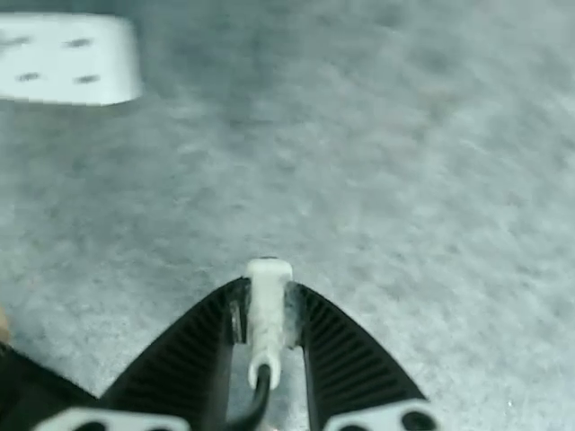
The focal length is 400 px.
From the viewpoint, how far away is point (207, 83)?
160 mm

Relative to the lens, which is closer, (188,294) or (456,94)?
(456,94)

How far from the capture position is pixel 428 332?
0.21 meters

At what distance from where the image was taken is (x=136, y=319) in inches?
7.97

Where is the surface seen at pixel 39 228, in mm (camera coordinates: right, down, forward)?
(-117, 6, 184)

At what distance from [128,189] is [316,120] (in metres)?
0.09

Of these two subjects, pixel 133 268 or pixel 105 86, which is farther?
pixel 133 268

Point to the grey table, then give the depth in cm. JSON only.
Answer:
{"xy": [431, 180], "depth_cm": 17.5}

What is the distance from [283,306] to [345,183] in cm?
7.3

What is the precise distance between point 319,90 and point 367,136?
0.090ft

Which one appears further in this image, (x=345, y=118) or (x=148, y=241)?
(x=148, y=241)

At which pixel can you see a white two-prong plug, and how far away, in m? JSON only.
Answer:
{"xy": [267, 318], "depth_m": 0.117}

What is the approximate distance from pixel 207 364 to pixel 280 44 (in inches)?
4.63

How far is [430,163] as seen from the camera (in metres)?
0.17

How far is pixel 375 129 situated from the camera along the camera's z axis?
0.17 metres

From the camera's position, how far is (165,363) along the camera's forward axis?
0.292 ft

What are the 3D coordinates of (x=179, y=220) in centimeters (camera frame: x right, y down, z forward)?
(-5.3, 0.2, 18.2)

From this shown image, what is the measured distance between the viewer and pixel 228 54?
0.16m

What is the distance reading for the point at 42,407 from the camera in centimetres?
20.4
